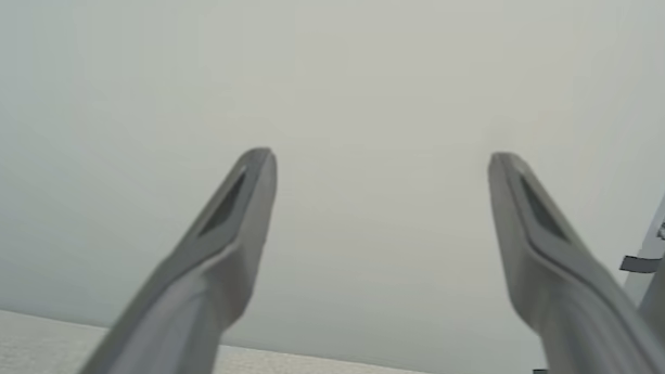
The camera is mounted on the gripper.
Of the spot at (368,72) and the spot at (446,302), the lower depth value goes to the spot at (368,72).
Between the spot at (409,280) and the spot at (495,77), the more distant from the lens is the spot at (409,280).
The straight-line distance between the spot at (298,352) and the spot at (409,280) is 169mm.
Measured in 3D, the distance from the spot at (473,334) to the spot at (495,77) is 321mm.
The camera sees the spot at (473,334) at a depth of 660mm.
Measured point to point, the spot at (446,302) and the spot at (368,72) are 295mm apart.
